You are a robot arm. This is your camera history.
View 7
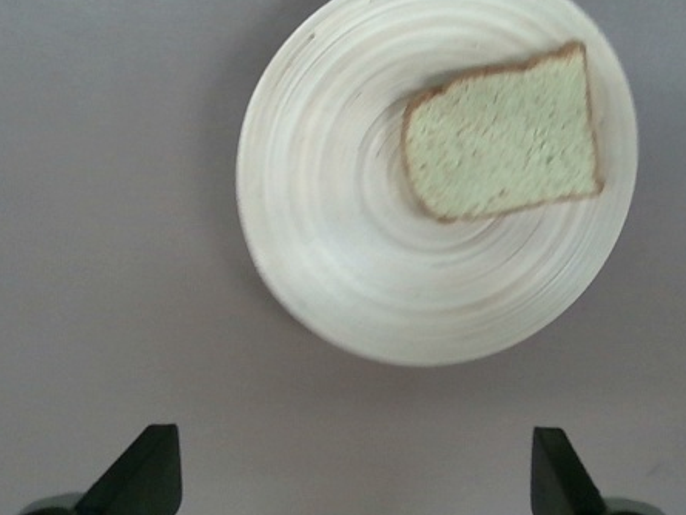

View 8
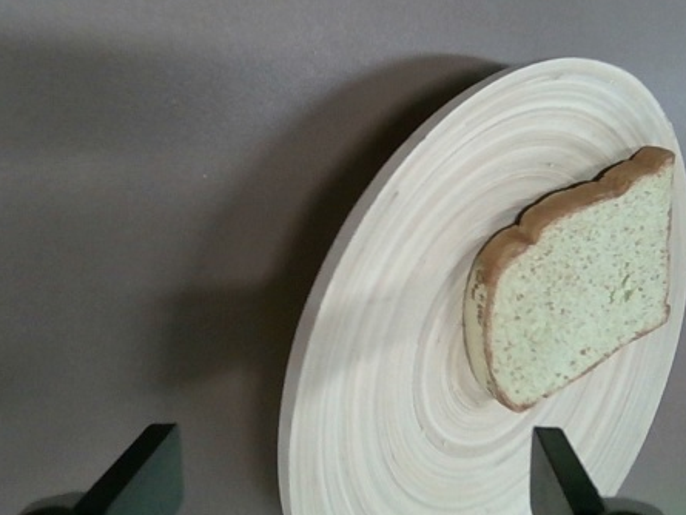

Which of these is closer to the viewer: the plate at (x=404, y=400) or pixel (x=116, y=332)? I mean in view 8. pixel (x=116, y=332)
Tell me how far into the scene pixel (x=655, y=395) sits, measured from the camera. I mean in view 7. 57.9 cm
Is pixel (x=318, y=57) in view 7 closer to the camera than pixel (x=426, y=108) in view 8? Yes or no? no
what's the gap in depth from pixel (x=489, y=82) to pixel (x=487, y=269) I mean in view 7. 7.4 cm
